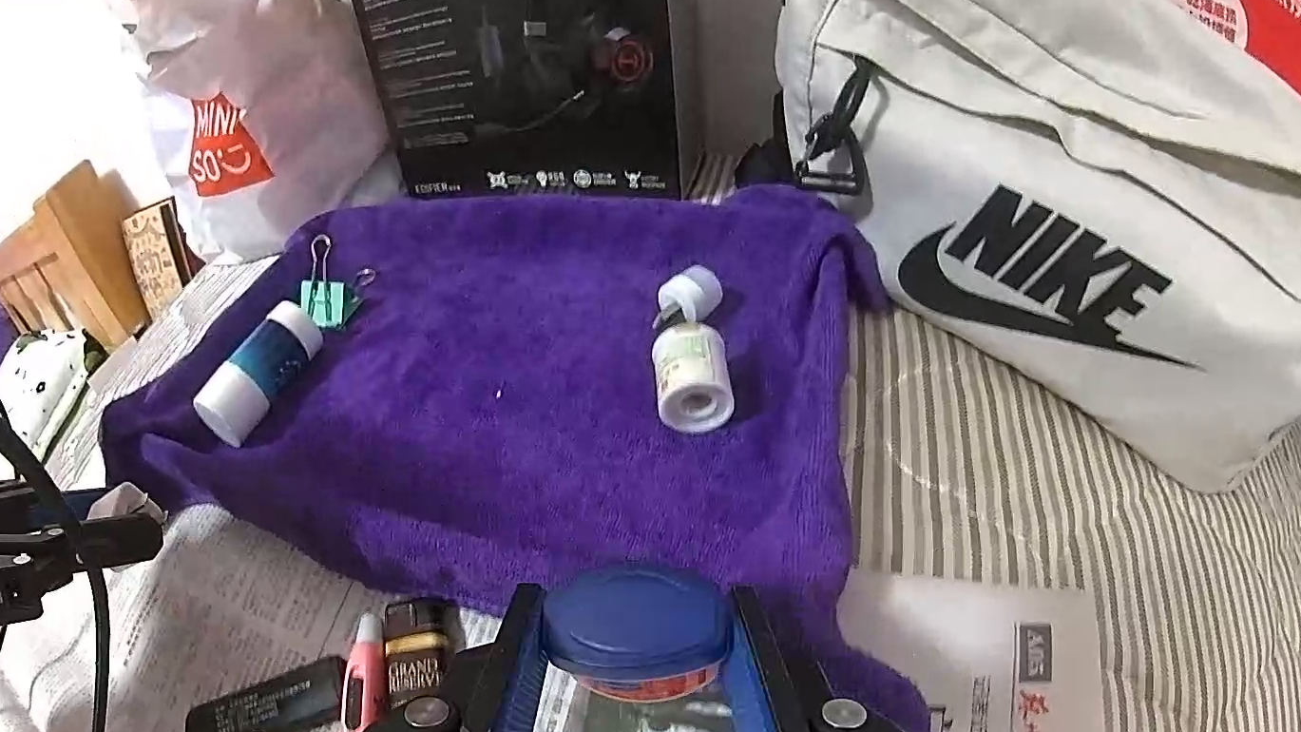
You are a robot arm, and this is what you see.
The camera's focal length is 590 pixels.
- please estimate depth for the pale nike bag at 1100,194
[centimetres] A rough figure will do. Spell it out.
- Fifteen centimetres
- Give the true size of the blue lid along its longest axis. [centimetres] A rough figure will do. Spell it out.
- Three centimetres
